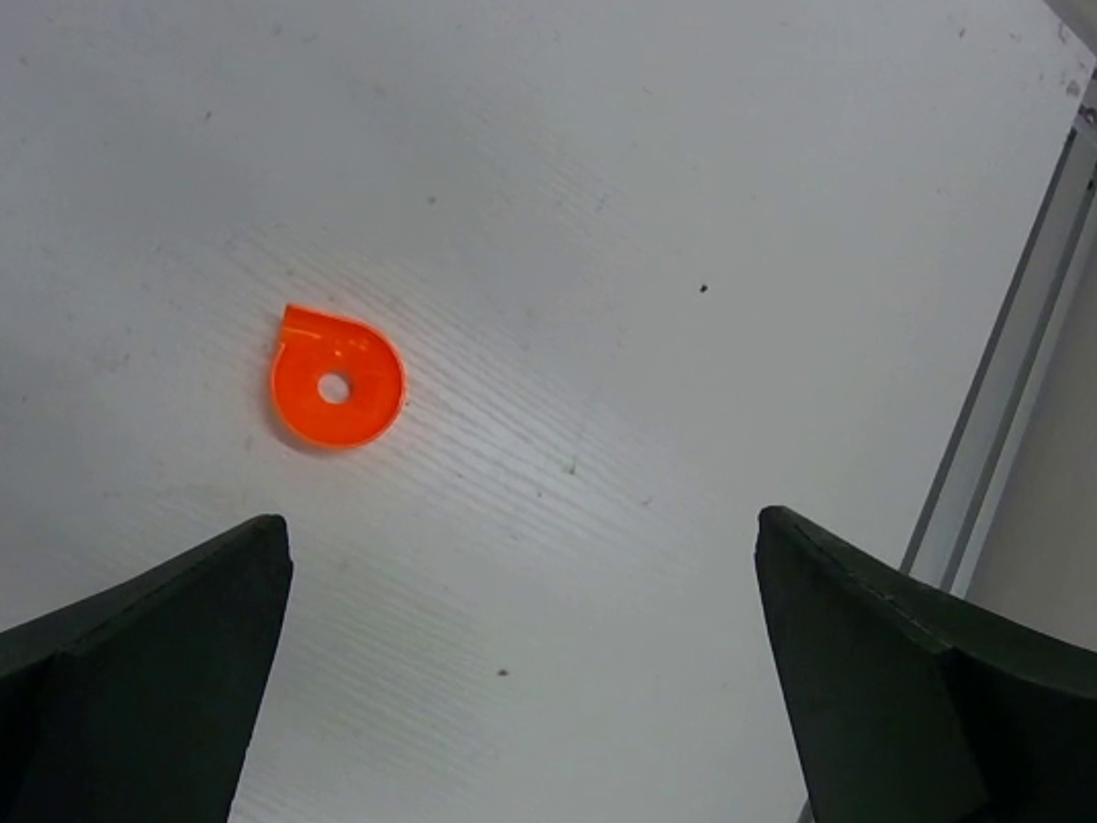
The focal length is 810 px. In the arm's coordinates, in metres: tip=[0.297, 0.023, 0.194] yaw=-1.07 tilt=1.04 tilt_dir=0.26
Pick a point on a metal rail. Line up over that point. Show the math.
Metal rail: at (1038, 338)
Where the gripper would land: (372, 529)
Offset right in the picture: about 0.385 m
Offset up in the picture: about 0.104 m
Picture right, in the arm's axes = (cos(yaw), sin(yaw)) = (cos(-1.07), sin(-1.07)) = (0.480, -0.877)
Picture up, in the arm's axes = (-sin(yaw), cos(yaw)) = (0.877, 0.480)
Move = offset right * picture right + offset up * picture up = 0.385 * (0.480, -0.877) + 0.104 * (0.877, 0.480) = (0.276, -0.288) m
Goal = tip + move = (0.297, 0.023) + (0.276, -0.288) = (0.573, -0.265) m
Distance to move = sqrt(0.276^2 + (-0.288)^2) = 0.399 m
Lined up before moving (within 0.02 m)? 0.399 >= 0.02, so no
